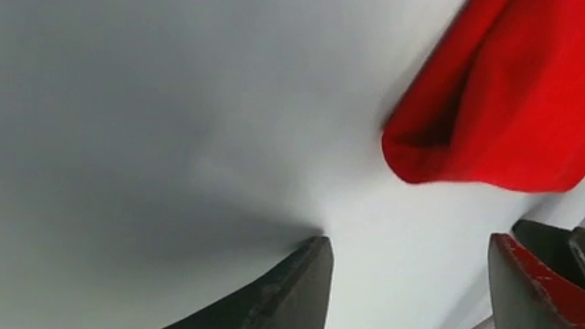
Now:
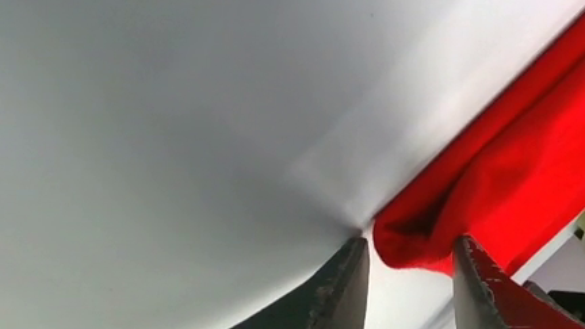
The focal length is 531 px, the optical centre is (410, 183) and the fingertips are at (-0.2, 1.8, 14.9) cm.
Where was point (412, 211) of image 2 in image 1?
[421, 119]
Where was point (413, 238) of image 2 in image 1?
[430, 150]
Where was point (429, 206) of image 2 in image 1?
[441, 111]
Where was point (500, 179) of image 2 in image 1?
[515, 70]
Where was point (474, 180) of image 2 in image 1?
[485, 75]
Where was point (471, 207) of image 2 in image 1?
[490, 108]
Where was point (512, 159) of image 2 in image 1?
[524, 43]
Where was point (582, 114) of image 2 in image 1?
out of view
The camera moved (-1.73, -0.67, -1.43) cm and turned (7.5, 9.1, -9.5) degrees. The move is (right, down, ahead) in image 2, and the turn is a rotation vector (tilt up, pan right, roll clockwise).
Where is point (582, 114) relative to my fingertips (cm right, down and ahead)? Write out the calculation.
Same point in image 1: out of view, so can't triangulate
Estimated depth ≈ 16.4 cm
Right of the camera = (x - centre x) * depth / focal length = (582 - 410) * 16.4 / 531 = 5.3 cm
Down from the camera = (y - centre y) * depth / focal length = (114 - 183) * 16.4 / 531 = -2.1 cm
From the fingertips = (right, down, depth) - fingertips = (5.3, -2.1, 16.4) - (-0.2, 1.8, 14.9) = (5.5, -3.9, 1.5) cm
Would closing now pinch that exact spot? no
